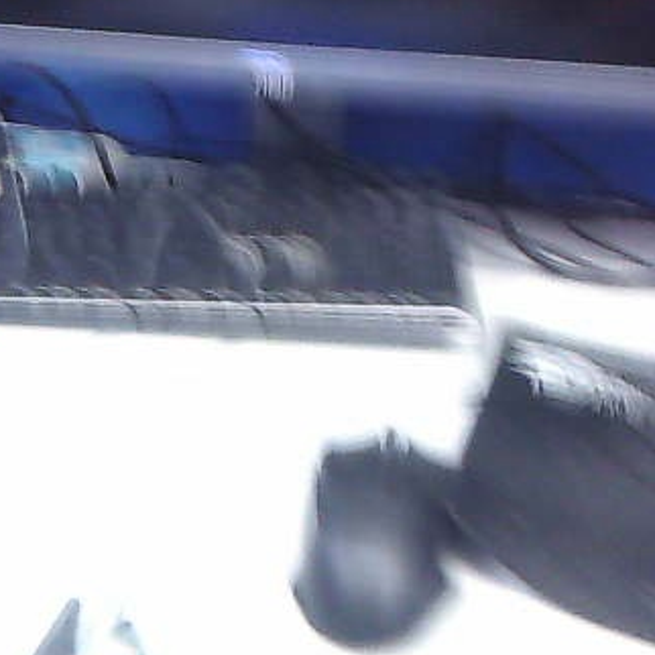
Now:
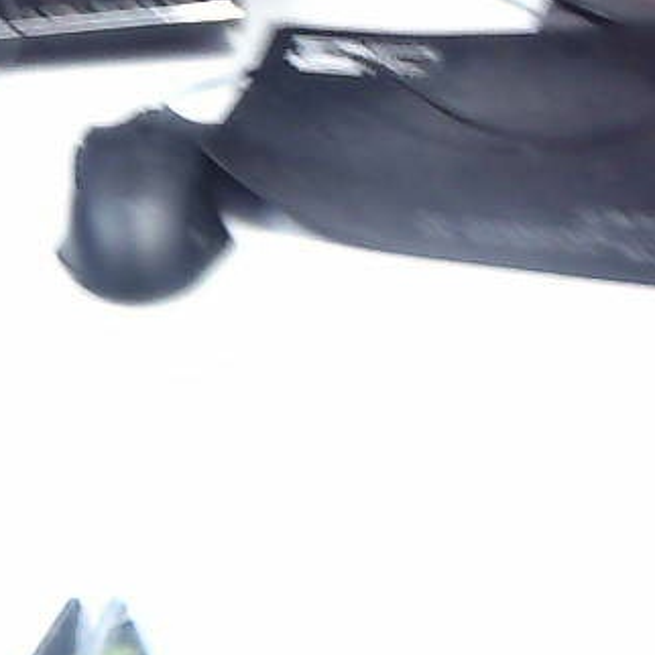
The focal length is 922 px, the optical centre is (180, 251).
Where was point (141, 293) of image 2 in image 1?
[365, 640]
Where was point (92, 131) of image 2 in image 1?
[331, 453]
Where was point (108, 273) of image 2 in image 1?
[337, 618]
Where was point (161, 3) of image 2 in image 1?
[393, 300]
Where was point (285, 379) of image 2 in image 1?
out of view
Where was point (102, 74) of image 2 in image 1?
[330, 359]
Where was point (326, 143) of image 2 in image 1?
[555, 484]
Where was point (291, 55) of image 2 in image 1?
[518, 365]
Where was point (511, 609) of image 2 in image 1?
out of view
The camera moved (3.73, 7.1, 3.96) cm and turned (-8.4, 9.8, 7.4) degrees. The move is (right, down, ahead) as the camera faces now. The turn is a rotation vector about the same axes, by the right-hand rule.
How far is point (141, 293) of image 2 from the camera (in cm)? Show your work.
In image 1: (365, 640)
Lens distortion: small
With the camera's turn undone = (365, 640) rotated by (8.4, -9.8, -7.4) degrees = (237, 467)
Disparity in y = 467 - 293 = 174 px
Pixels from centre = 467 - 251 = 216 px
Depth = (focal length * move down - pixels from centre * move ahead) / disparity = (922 * 7.1 - 216 * 3.96) / 174 = (6546.2 - 855.36) / 174 = 5690.84 / 174 = 32.7 cm
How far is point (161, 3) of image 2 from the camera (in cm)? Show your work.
In image 1: (393, 300)
Lens distortion: small
With the camera's turn undone = (393, 300) rotated by (8.4, -9.8, -7.4) degrees = (228, 148)
Disparity in y = 148 - 3 = 145 px
Pixels from centre = 148 - 251 = -103 px
Depth = (focal length * move down - pixels from centre * move ahead) / disparity = (922 * 7.1 - (-103) * 3.96) / 145 = (6546.2 - (-407.88)) / 145 = 6954.08 / 145 = 48.0 cm
